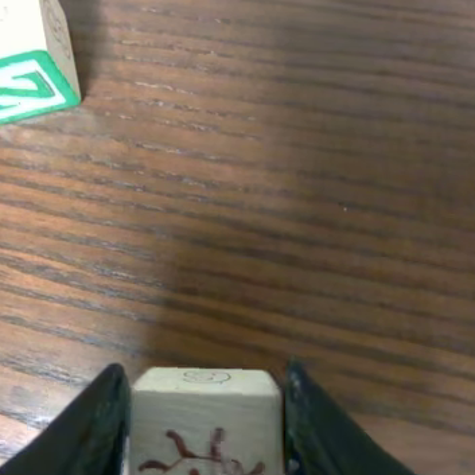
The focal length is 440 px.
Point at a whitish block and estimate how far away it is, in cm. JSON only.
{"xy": [206, 412], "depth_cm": 8.0}
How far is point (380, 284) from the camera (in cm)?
12.0
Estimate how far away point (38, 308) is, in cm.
12.4
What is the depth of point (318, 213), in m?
0.124
